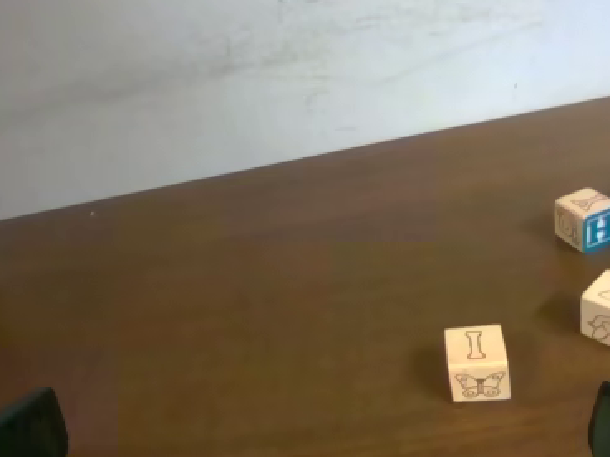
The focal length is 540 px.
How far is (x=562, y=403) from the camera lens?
271mm

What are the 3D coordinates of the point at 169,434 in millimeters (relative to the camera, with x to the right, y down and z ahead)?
(-80, 123, 326)

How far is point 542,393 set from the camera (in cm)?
27.9

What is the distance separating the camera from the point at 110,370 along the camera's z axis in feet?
1.29

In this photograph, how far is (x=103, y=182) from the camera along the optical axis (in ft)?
2.21

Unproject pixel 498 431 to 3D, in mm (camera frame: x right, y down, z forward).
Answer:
(98, 103, 269)

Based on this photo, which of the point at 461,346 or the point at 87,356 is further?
the point at 87,356

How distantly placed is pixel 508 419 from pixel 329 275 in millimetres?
182

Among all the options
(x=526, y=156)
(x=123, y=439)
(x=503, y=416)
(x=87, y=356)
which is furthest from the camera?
(x=526, y=156)

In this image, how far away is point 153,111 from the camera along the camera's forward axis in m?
0.62

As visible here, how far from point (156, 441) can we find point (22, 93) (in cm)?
46.7

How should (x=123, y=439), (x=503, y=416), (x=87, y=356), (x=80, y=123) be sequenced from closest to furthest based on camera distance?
(x=503, y=416), (x=123, y=439), (x=87, y=356), (x=80, y=123)

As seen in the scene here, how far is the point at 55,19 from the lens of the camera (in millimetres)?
572

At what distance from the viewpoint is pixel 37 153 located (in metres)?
0.66

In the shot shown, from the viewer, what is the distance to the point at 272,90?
1.951 ft

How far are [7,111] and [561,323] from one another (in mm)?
620

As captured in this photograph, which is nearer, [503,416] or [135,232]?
[503,416]

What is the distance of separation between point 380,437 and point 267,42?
1.397 feet

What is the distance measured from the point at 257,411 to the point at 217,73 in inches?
15.38

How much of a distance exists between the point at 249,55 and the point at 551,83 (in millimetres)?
326

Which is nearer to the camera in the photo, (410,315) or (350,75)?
(410,315)

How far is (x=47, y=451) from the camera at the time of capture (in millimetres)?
92

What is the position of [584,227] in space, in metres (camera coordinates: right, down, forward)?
(0.188, -0.001, 0.352)
